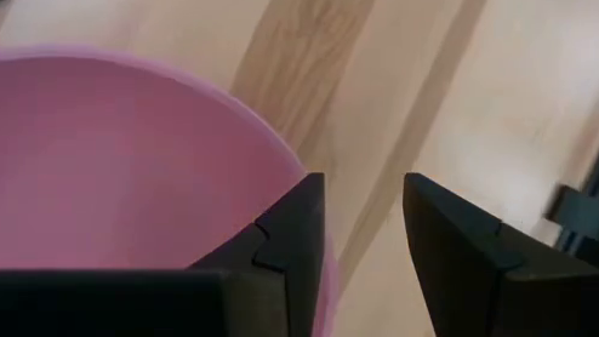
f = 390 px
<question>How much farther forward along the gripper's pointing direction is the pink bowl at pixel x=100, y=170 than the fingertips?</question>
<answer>5.2cm</answer>
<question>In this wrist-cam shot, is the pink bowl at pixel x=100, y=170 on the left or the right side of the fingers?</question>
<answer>Left</answer>
